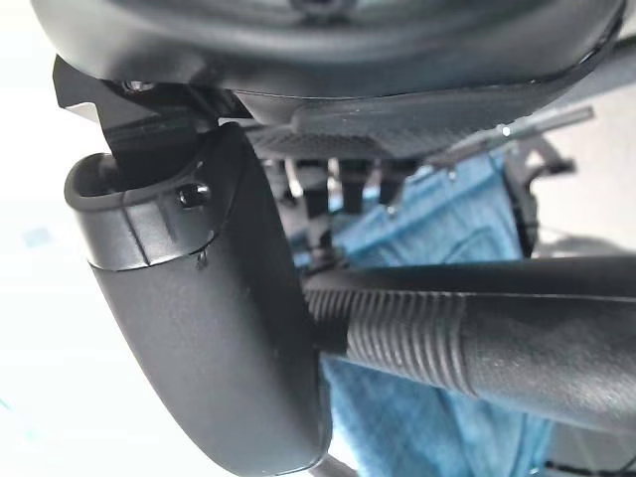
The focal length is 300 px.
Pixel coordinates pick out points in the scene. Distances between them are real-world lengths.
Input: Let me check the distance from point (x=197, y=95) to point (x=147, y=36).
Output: 1.1 cm
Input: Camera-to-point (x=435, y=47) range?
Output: 4.6 cm
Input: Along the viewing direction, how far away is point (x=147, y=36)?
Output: 4.3 cm
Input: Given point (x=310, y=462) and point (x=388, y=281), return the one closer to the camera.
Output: point (x=310, y=462)
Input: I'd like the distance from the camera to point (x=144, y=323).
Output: 6.3 cm
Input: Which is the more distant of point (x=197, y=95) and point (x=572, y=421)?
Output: point (x=572, y=421)
